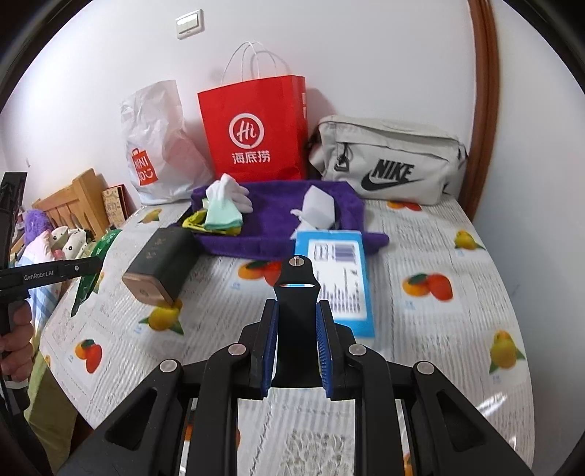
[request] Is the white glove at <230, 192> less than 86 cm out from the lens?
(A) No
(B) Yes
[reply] (B)
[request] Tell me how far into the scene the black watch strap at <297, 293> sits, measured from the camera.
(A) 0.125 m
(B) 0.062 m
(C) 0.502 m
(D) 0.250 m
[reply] (A)
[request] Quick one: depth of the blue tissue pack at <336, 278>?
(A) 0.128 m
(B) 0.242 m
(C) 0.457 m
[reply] (B)
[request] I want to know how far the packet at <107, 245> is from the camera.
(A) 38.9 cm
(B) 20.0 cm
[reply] (B)
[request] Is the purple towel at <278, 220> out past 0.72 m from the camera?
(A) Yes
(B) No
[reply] (B)
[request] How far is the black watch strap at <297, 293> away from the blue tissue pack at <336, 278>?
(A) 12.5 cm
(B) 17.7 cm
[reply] (A)
